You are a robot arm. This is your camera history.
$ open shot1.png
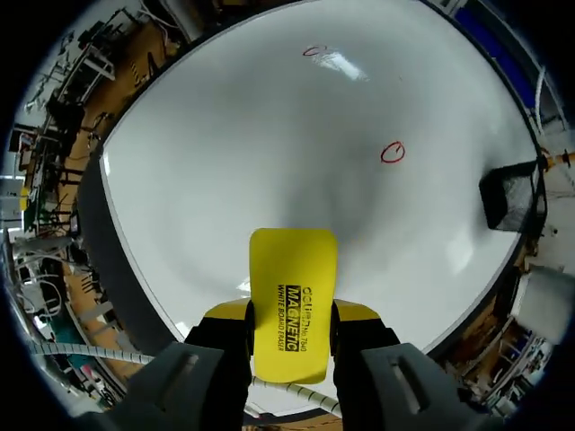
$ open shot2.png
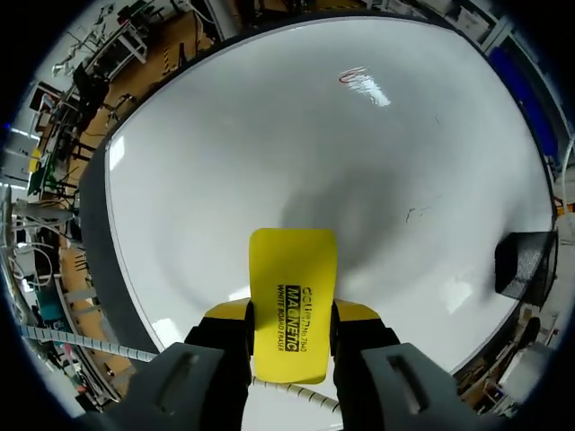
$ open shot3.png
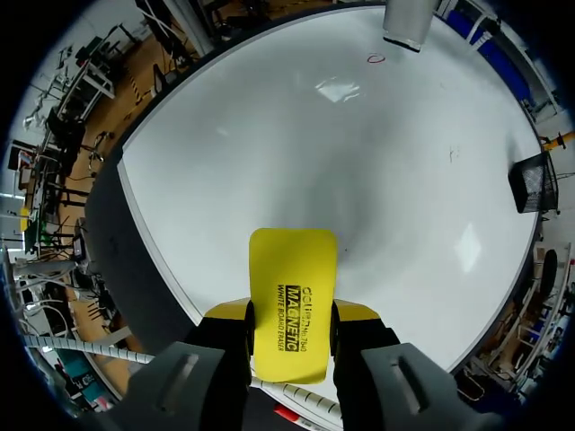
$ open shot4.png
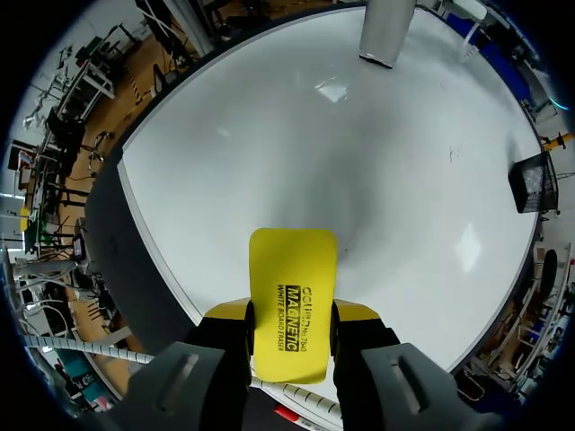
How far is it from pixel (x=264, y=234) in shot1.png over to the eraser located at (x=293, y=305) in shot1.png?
About 4.0 centimetres, straight-line.

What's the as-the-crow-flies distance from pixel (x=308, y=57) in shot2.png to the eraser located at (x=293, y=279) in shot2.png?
My estimate is 24.0 centimetres.

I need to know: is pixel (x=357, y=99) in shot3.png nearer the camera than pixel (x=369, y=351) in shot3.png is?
no

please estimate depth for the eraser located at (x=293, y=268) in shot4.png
Somewhere near 9.6 centimetres.

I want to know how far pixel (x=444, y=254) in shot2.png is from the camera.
About 14.4 centimetres.

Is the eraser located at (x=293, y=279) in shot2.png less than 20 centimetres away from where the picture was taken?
yes

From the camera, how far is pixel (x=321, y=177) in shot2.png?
15.9 centimetres, roughly.

